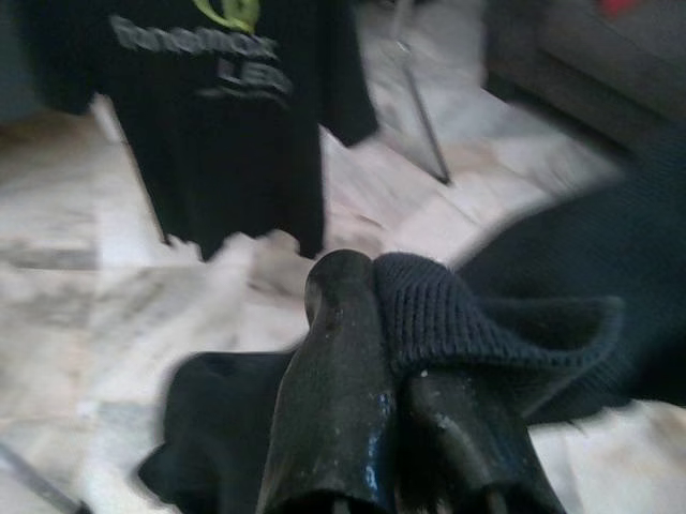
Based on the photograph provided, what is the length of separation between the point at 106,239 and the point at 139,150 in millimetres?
417

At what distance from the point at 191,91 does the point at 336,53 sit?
214 mm

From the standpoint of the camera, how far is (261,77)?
1.916 ft

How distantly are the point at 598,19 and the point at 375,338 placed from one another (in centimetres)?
128.2

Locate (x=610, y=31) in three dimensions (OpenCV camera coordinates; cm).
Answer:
(65.1, -54.9, 100.6)

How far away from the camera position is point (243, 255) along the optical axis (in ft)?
3.266

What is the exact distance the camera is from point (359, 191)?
1127 mm

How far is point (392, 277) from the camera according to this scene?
0.074 metres

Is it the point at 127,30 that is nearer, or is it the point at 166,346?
the point at 127,30

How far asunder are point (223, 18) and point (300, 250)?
1.541ft

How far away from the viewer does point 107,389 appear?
2.691ft

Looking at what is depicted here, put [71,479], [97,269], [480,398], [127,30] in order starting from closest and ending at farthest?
[480,398], [127,30], [71,479], [97,269]

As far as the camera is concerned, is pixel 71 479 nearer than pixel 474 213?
Yes

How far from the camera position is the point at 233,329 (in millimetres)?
888

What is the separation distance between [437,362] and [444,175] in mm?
1126

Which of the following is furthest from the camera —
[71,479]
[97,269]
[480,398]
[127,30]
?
[97,269]

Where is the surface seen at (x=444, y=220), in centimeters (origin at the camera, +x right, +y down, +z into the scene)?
(26.4, -10.1, 107.2)

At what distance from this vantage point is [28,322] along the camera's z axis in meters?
0.892

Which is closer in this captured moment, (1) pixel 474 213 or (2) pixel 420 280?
(2) pixel 420 280

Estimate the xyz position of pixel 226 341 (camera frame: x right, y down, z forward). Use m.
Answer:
(-0.230, 0.166, 0.874)

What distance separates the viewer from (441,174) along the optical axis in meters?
1.131

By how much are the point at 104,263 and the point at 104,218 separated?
0.464 ft

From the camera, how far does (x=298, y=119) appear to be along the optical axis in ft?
2.090
